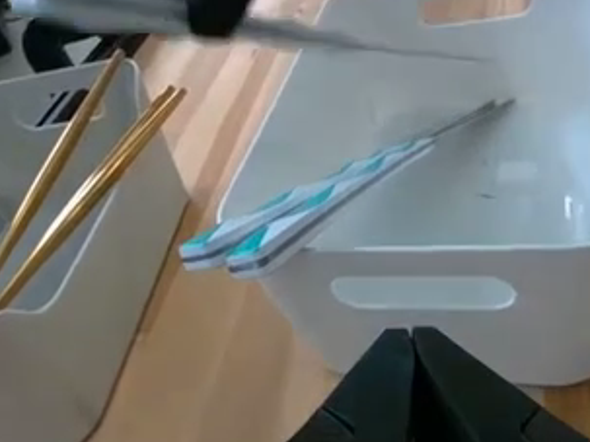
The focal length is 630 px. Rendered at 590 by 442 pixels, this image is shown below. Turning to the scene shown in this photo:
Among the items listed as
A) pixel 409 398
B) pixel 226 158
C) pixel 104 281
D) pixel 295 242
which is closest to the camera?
pixel 409 398

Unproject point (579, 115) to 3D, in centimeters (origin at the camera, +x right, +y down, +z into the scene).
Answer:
(14.4, -5.3, 30.9)

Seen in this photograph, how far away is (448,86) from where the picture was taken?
34.2 centimetres

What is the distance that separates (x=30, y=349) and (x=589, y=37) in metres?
0.282

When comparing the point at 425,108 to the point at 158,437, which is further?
the point at 425,108

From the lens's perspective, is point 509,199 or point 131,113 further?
point 131,113

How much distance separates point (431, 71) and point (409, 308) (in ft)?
0.589

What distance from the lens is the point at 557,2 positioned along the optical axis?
11.83 inches

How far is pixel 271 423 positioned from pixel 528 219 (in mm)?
145

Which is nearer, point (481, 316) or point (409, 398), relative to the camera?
point (409, 398)

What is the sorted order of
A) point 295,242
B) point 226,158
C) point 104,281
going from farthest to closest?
point 226,158
point 104,281
point 295,242

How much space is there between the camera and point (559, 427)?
0.066 m

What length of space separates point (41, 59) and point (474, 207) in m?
0.430

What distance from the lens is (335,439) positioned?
0.065m

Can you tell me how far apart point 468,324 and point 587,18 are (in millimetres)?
182

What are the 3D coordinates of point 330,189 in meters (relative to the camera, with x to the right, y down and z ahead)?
(0.012, -0.010, 0.213)

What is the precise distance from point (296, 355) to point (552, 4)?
20.9 centimetres

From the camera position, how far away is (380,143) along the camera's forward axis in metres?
0.351

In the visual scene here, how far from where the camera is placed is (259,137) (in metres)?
0.249

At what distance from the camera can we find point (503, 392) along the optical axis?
0.247ft

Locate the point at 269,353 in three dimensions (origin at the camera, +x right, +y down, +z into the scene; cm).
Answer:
(-1.0, 5.8, 27.4)

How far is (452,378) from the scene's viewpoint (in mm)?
81

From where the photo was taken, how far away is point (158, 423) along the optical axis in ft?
0.869
